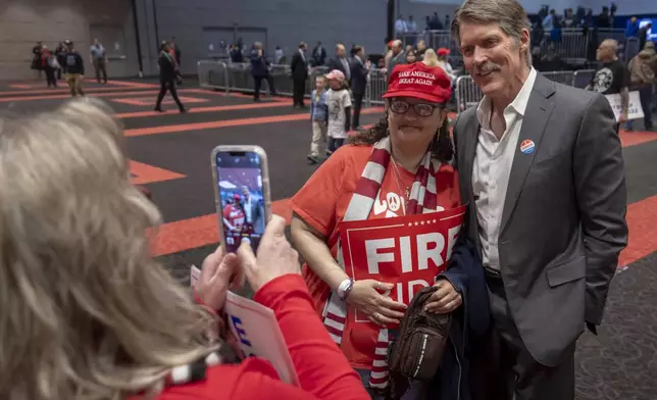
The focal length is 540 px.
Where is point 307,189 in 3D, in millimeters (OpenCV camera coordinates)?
(-74, -38, 1915)

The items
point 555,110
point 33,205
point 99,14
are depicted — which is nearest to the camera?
point 33,205

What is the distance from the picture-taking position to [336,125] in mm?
8250

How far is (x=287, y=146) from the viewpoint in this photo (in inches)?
384

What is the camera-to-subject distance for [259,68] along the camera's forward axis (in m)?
16.5

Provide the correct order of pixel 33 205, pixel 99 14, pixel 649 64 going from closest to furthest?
pixel 33 205, pixel 649 64, pixel 99 14

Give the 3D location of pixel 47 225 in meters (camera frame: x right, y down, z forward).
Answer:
(-0.36, 0.03, 0.70)

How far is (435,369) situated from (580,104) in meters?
0.97

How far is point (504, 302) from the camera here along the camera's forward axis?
1.86 m

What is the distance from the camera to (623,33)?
17750 millimetres

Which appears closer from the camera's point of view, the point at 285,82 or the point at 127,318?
the point at 127,318

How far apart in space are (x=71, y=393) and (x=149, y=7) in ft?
92.8

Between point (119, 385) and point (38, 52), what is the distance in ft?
82.0

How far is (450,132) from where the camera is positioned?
6.72 ft

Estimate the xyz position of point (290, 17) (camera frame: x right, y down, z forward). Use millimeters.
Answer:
(-2049, -9752, 29062)

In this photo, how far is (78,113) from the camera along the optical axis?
827mm

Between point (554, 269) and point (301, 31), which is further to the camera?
point (301, 31)

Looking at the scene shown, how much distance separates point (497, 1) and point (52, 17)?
88.2ft

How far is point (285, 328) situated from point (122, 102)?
16556 mm

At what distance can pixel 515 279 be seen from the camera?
1767 mm

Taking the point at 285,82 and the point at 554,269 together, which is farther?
the point at 285,82

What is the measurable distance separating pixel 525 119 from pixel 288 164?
6.68 metres

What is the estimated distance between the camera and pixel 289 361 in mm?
1028
